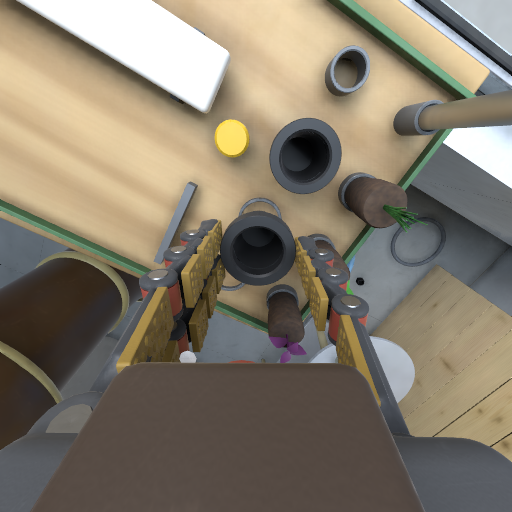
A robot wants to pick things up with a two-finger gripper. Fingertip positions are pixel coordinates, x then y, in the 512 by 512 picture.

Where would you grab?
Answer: [[233, 105], [234, 169]]

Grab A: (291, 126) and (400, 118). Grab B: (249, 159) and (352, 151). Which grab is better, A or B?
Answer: B

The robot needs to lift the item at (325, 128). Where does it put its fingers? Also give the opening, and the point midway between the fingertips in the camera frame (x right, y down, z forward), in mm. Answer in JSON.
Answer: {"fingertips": [[283, 197], [320, 108]], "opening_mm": 74, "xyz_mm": [37, -83, 217]}

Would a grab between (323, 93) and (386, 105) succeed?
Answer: No

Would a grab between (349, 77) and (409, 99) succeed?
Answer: No

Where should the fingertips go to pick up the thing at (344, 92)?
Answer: [[311, 82], [377, 64]]

